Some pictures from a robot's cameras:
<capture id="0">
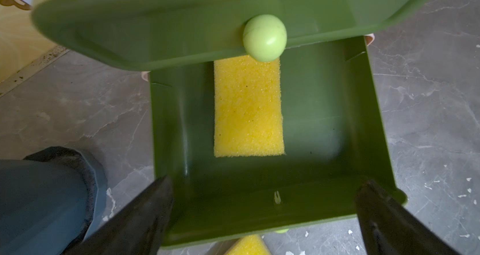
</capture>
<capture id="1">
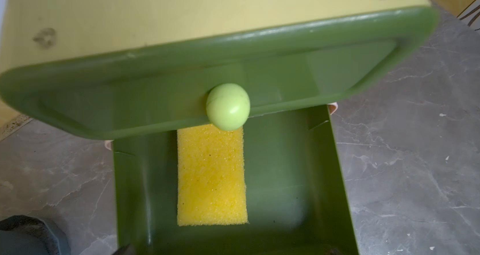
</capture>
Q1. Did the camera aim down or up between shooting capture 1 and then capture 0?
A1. down

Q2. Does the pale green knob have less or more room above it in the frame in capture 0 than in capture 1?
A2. less

